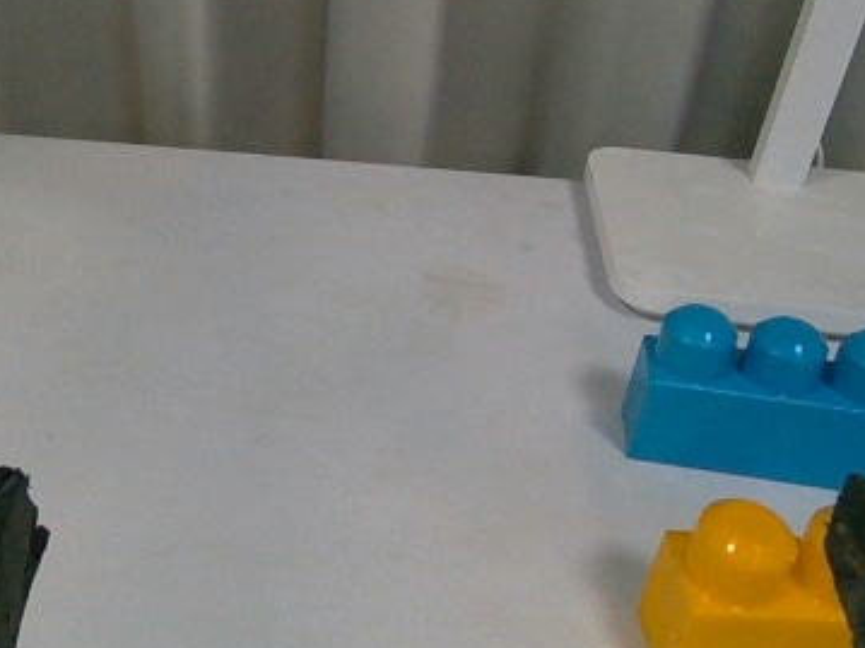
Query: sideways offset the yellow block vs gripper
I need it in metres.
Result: 0.102 m to the right.
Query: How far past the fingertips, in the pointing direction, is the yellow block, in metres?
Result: 0.106 m.
